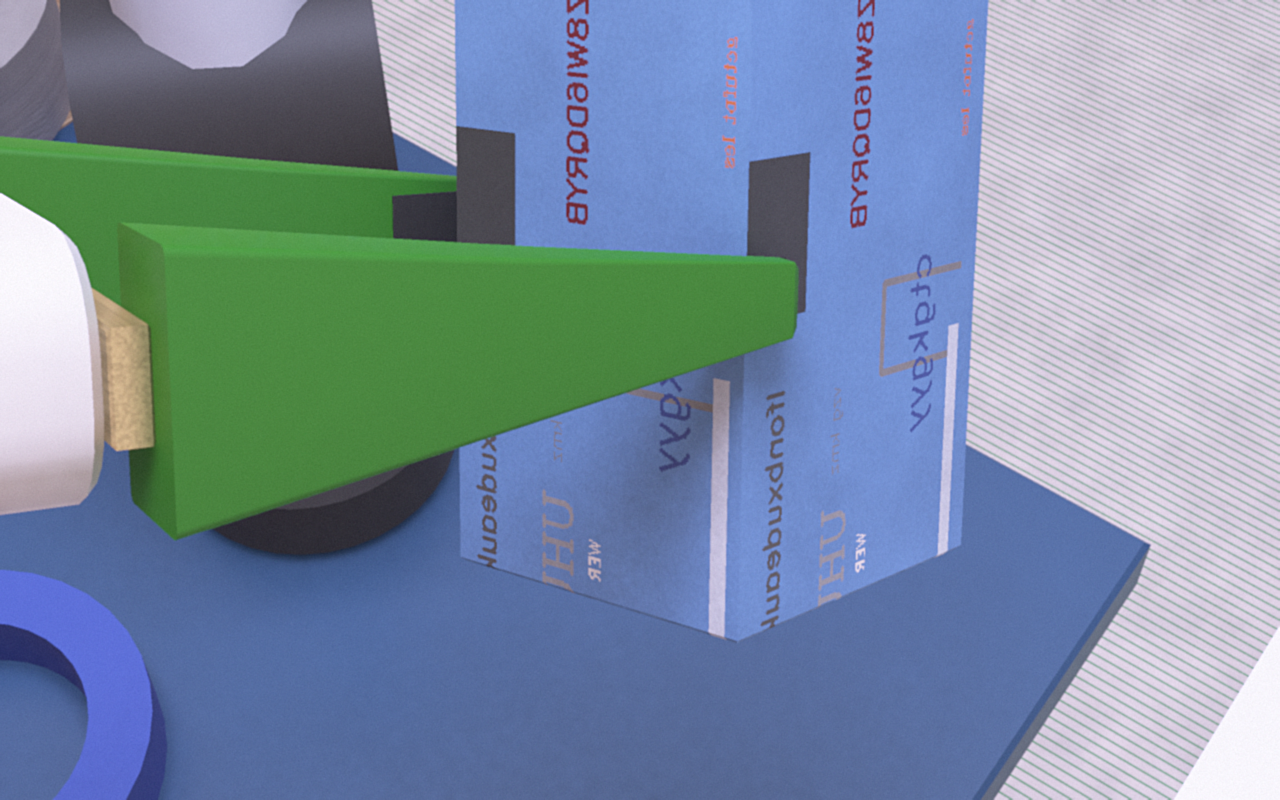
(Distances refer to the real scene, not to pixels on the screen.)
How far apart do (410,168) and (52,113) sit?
0.449 feet

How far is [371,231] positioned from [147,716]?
27.7 cm

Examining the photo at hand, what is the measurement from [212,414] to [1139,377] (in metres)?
1.686

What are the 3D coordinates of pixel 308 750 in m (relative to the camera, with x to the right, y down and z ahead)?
(-0.102, 0.108, 0.646)

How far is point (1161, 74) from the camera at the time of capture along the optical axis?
2.108 metres

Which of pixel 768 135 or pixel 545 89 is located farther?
pixel 545 89

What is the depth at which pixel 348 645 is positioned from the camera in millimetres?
668

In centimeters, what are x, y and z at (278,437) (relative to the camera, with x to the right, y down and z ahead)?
(-4.9, 0.5, 28.4)

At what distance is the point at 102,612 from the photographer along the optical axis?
2.125ft

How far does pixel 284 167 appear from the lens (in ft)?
1.282

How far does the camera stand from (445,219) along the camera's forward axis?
1.333 feet

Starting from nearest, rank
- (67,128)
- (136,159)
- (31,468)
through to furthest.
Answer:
(31,468) < (136,159) < (67,128)

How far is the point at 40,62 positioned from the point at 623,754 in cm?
34.2

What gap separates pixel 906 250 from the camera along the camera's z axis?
1.229 ft

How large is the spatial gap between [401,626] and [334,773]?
5.4cm

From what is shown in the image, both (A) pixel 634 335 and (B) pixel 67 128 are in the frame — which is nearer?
(A) pixel 634 335

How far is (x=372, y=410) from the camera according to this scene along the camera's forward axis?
29.2cm

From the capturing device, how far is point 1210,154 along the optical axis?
2.044 meters

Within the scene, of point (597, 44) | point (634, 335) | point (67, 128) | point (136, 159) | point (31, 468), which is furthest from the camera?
point (67, 128)

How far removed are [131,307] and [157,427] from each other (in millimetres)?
17

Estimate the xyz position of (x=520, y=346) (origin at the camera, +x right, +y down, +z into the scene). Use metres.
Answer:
(-0.017, -0.008, 0.305)

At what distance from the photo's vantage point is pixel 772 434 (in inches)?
13.88
